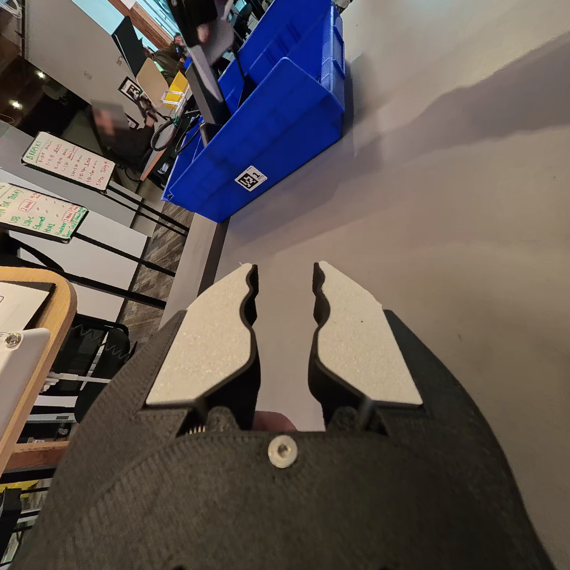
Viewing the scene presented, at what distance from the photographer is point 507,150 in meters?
0.155

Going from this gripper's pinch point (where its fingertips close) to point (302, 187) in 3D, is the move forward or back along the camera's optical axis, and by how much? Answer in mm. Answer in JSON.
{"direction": "forward", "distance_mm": 161}

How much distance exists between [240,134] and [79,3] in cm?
737.1

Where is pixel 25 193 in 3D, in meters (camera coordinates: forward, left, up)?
(1.087, 1.180, 0.416)

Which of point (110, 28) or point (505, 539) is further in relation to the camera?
point (110, 28)

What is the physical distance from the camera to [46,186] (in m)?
4.232

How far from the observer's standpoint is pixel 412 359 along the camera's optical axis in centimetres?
7.3

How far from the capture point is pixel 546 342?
0.375 feet

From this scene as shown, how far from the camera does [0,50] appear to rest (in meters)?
4.548

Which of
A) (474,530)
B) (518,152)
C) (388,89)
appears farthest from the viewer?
(388,89)

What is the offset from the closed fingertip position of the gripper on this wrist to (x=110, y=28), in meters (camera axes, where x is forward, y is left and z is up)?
(4.529, 3.407, 4.997)

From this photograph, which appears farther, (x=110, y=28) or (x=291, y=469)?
(x=110, y=28)

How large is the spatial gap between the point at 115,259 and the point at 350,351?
4857 mm

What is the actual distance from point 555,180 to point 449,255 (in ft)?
0.204

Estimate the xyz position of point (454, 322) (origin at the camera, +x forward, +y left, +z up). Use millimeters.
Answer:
(143, -101, -23)

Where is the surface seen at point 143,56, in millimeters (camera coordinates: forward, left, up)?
(1918, 1137, 1829)

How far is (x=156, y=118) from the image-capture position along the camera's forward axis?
233.2 cm

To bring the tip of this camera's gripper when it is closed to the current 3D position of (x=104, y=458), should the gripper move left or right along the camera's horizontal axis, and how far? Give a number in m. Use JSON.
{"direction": "left", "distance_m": 0.039}

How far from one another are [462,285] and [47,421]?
4244 millimetres

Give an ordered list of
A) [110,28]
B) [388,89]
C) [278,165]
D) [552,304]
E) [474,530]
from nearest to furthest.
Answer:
1. [474,530]
2. [552,304]
3. [388,89]
4. [278,165]
5. [110,28]

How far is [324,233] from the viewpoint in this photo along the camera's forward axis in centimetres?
24.6

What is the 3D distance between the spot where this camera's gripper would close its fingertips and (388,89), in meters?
0.253

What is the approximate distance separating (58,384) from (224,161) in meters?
1.980

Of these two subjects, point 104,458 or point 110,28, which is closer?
point 104,458

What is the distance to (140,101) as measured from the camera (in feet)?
9.039

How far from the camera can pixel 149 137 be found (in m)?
2.387

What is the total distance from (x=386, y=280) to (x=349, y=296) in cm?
9.7
